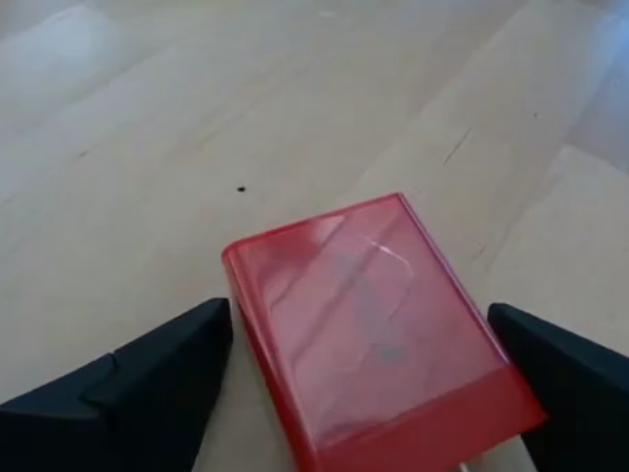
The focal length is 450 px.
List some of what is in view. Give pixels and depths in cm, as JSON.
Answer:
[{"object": "red block", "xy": [372, 333], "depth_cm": 8.4}]

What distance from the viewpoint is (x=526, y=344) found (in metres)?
0.087

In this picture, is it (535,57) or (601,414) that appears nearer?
(601,414)

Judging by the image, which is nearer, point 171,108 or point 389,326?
point 389,326

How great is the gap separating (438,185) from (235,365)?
8.2 centimetres

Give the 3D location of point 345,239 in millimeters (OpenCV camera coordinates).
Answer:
(6, 1, 95)

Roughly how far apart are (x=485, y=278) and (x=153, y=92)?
12.4cm

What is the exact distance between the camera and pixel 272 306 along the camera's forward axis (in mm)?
86

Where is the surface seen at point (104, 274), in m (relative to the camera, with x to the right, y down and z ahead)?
(-0.054, 0.010, 0.116)

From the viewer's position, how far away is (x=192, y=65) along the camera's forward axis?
164 mm

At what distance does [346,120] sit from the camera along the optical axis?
154 millimetres

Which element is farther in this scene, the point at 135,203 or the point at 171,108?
the point at 171,108

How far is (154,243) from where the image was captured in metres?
0.122

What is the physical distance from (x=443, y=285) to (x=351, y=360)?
25mm

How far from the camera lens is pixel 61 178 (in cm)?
13.2

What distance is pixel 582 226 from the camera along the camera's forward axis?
13.6cm

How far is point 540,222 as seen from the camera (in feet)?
0.444

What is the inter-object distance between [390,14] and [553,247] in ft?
0.399
